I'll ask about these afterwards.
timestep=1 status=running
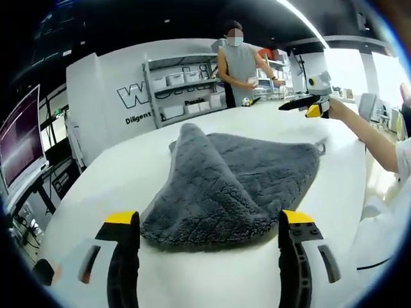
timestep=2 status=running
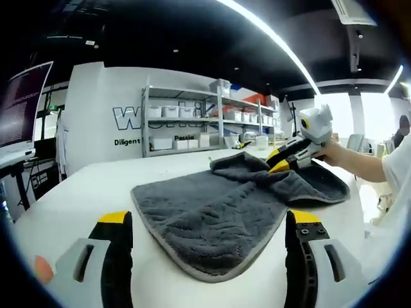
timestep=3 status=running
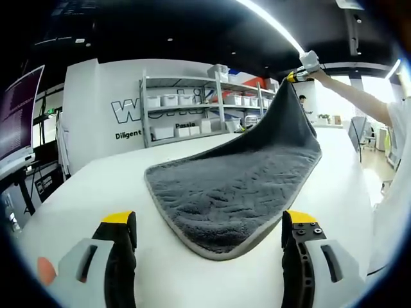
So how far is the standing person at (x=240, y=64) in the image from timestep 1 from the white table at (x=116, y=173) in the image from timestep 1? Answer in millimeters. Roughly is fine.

1573

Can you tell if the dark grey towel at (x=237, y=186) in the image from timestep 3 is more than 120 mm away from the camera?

yes

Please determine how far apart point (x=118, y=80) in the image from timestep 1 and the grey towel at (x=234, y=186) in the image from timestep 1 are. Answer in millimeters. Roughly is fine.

2924

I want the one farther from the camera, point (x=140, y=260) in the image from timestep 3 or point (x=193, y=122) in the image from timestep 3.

point (x=193, y=122) in the image from timestep 3

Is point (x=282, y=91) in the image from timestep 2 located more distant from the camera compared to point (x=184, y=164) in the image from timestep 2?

yes

